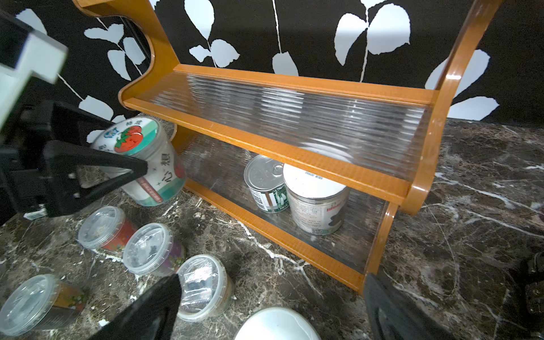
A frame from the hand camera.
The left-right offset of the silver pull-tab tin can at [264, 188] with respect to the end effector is 0.9 centimetres left.
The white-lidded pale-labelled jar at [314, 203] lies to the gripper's right.
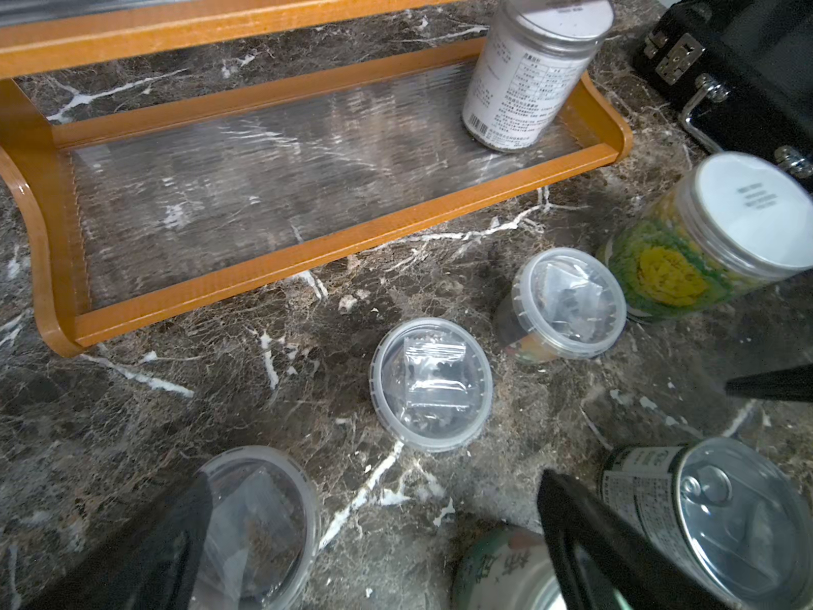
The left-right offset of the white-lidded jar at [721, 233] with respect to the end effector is 20.9 centimetres right.
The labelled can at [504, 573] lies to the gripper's right.
